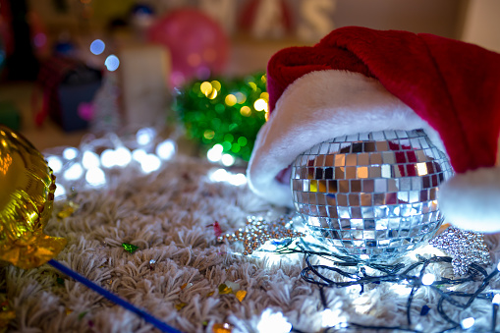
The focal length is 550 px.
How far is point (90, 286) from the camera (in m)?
0.722
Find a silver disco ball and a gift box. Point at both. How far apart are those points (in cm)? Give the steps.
Silver disco ball: pixel (371, 193), depth ≈ 69.9 cm
Gift box: pixel (67, 91), depth ≈ 140.8 cm
Difference in the image plane ≈ 66.7 cm
Depth difference = 140.8 - 69.9 = 70.9 cm
Distance = √(difference in the image plane² + depth difference²) = √(66.7² + 70.9²) = 97.3 cm
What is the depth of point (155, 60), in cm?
143.8
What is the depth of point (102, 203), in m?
0.942
